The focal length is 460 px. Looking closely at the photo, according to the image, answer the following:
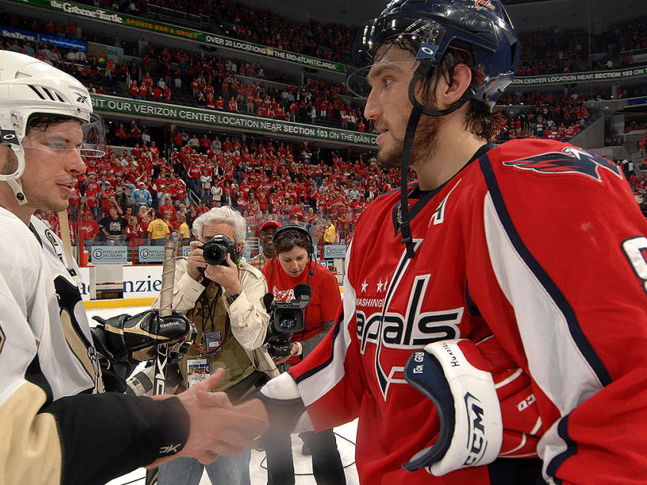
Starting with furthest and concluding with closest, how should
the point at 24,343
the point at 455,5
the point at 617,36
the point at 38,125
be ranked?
1. the point at 617,36
2. the point at 38,125
3. the point at 455,5
4. the point at 24,343

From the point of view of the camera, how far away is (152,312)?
169cm

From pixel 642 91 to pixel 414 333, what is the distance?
29.7 m

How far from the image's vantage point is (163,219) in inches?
365

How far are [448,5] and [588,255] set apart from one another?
0.69m

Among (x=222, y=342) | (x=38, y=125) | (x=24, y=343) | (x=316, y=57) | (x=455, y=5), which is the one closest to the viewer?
(x=24, y=343)

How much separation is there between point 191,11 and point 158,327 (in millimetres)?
20849

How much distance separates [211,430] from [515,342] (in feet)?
2.56

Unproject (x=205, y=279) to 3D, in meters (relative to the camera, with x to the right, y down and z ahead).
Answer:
(-0.61, 0.19, 2.39)

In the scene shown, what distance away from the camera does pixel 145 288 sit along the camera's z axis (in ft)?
25.7

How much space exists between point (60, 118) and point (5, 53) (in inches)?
8.5

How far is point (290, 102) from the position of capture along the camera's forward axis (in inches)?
784

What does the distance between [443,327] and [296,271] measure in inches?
88.0

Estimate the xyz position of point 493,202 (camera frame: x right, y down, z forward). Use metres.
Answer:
(0.30, -0.07, 0.79)

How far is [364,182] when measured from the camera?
19.0 m

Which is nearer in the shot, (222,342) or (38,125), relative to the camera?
(38,125)

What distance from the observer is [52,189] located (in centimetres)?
134

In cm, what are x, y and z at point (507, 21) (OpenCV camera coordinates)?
(45, -55, 113)

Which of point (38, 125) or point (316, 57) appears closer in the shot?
point (38, 125)

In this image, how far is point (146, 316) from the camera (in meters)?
1.67

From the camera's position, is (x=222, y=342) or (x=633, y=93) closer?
(x=222, y=342)

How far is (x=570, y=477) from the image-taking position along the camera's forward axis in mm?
627

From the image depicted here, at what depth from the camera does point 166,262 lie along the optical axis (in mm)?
2046
